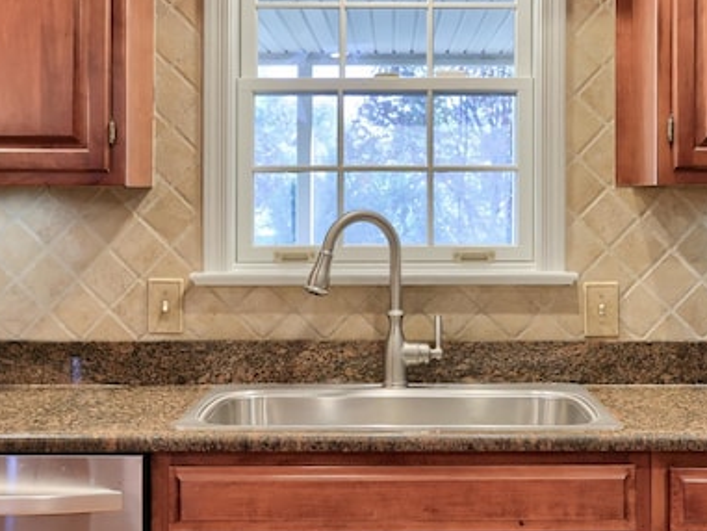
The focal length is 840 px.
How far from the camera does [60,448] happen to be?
5.04ft

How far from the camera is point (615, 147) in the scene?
2.06 metres

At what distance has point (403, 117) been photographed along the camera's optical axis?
2.18 meters

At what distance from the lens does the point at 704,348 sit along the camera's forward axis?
2036 millimetres

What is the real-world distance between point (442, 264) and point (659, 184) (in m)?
0.58

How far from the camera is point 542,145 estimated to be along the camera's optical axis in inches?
81.8

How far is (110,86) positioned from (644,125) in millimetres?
1187

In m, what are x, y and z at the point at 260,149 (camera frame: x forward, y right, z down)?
(2.19, -0.24, -0.30)

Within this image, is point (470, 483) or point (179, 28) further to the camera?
point (179, 28)

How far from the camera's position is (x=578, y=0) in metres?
2.06

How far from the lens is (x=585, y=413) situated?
1.81 meters

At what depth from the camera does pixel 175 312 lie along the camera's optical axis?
210 centimetres

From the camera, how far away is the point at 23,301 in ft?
6.97

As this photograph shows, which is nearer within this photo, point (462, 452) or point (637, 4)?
point (462, 452)

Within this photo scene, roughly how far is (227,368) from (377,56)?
2.93 ft

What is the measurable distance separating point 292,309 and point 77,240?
56 cm

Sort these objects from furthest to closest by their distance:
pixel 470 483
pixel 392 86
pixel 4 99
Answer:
pixel 392 86 → pixel 4 99 → pixel 470 483

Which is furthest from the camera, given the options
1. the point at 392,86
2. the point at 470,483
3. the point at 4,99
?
the point at 392,86

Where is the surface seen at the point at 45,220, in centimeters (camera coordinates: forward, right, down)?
(212, -77, -11)

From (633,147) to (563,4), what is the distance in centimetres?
40

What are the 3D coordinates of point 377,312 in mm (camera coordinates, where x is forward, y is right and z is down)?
(2095, 61, 119)

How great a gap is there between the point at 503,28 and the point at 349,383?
100 centimetres

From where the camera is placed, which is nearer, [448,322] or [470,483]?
[470,483]
